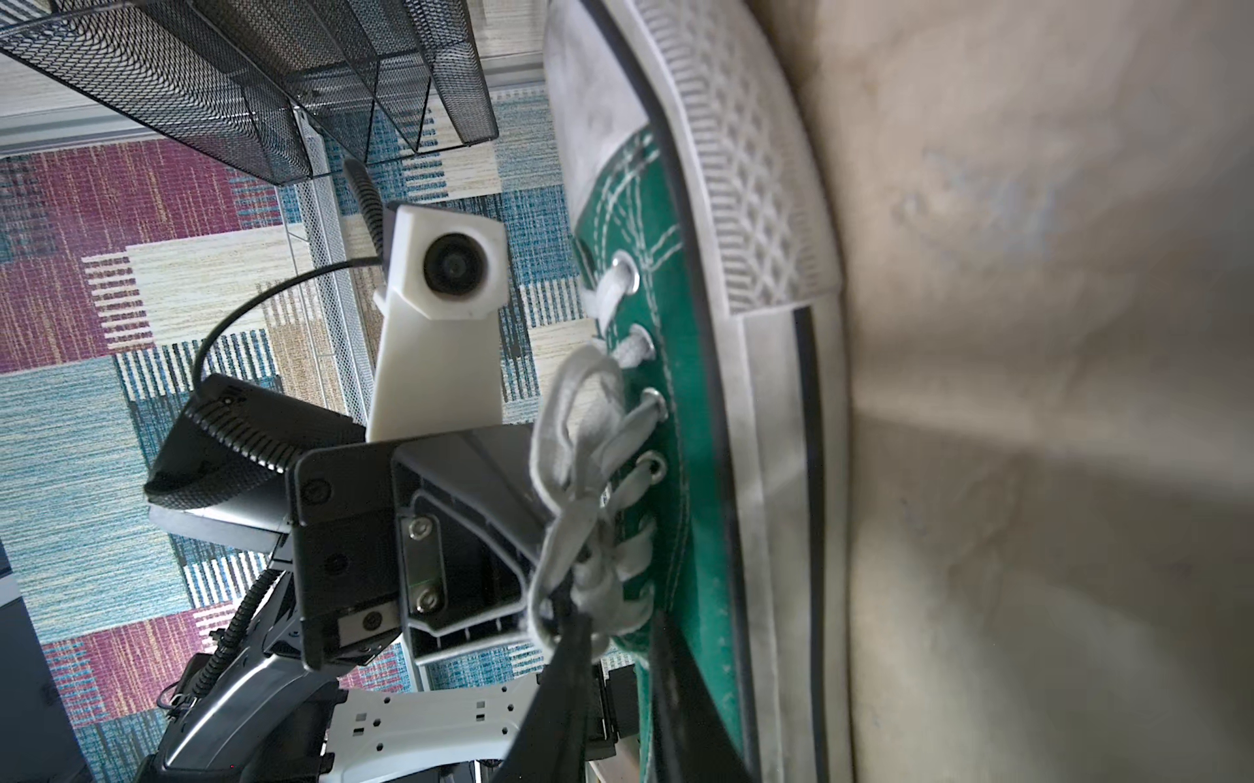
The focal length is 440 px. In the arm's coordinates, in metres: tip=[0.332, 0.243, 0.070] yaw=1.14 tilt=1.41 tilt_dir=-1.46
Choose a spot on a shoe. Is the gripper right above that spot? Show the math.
Shoe: pixel (694, 188)
Where the gripper would land: (742, 607)
Offset right in the image ≈ -0.059 m
Offset up in the image ≈ 0.058 m
Image right, in the arm's axes = (cos(yaw), sin(yaw)) = (cos(1.14), sin(1.14)) = (0.418, 0.909)
Image up, in the arm's axes = (-sin(yaw), cos(yaw)) = (-0.909, 0.418)
Move = offset right · image right + offset up · image up = -0.059 · (0.418, 0.909) + 0.058 · (-0.909, 0.418) = (-0.077, -0.029) m
New position = tip + move = (0.332, 0.243) + (-0.077, -0.029) = (0.255, 0.214) m
Length of the move = √((-0.077)² + (-0.029)²) = 0.082 m
Lined up (within 0.02 m)? 0.082 ≥ 0.02, so no
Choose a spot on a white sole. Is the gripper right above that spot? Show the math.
White sole: pixel (707, 63)
Where the gripper would land: (742, 607)
Offset right in the image ≈ -0.073 m
Offset up in the image ≈ 0.071 m
Image right, in the arm's axes = (cos(yaw), sin(yaw)) = (cos(1.14), sin(1.14)) = (0.418, 0.909)
Image up, in the arm's axes = (-sin(yaw), cos(yaw)) = (-0.909, 0.418)
Move = offset right · image right + offset up · image up = -0.073 · (0.418, 0.909) + 0.071 · (-0.909, 0.418) = (-0.095, -0.037) m
New position = tip + move = (0.332, 0.243) + (-0.095, -0.037) = (0.237, 0.206) m
Length of the move = √((-0.095)² + (-0.037)²) = 0.102 m
Lined up (within 0.02 m)? 0.102 ≥ 0.02, so no
